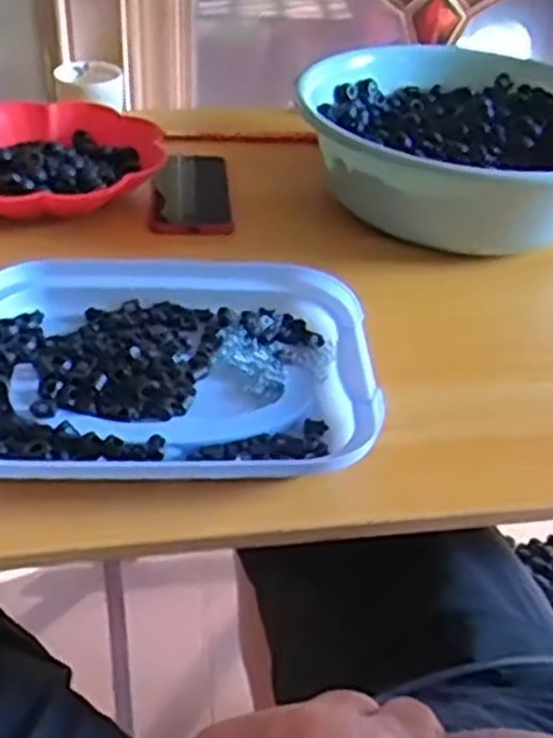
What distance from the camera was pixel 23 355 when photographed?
21.98 inches

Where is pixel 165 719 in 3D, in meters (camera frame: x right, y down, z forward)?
(-0.123, 0.389, 0.991)

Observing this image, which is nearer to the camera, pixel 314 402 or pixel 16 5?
pixel 314 402

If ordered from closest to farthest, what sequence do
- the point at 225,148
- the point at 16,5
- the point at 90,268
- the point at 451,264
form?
the point at 90,268 < the point at 451,264 < the point at 225,148 < the point at 16,5

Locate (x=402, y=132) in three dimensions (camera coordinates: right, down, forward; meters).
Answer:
(0.115, -0.217, 0.786)

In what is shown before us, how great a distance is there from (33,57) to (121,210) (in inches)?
15.58

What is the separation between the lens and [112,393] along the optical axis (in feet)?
1.735

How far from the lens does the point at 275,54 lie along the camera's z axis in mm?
2037

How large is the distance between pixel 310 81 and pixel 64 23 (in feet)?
1.204

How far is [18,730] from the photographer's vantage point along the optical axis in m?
0.494

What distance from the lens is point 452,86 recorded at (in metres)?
0.868

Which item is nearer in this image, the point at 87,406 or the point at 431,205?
the point at 87,406

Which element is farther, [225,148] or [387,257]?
[225,148]

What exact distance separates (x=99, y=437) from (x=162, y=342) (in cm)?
10.5

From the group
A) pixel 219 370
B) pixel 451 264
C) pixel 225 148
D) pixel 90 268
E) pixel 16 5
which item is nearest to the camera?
pixel 219 370

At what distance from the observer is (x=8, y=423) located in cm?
50.9

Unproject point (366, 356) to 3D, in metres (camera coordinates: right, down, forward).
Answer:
(0.057, -0.008, 0.555)

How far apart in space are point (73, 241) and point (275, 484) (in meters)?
0.322

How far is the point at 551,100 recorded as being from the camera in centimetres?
82.4

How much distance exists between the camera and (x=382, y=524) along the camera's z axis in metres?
0.482

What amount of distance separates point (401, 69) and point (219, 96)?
141.5cm

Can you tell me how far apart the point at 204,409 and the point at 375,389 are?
0.345ft

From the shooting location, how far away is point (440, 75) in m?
0.865
